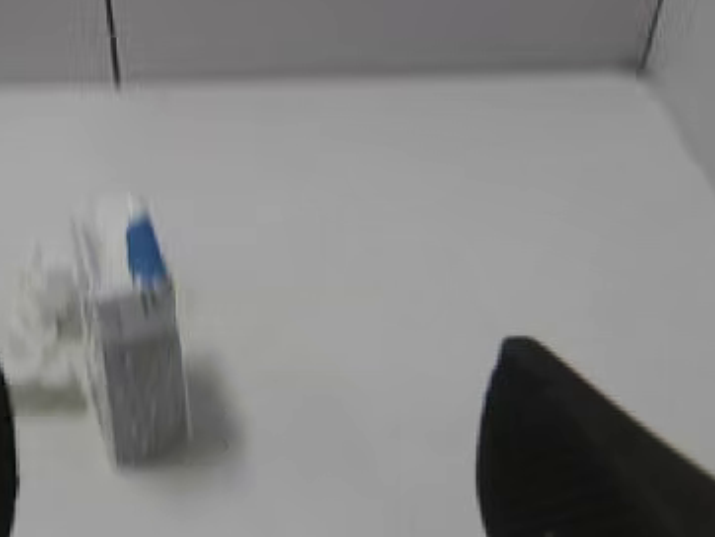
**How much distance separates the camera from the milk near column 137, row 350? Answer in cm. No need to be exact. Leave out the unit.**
41

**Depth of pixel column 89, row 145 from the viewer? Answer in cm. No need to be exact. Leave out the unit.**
65

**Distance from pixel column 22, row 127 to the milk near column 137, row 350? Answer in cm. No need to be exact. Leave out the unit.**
32

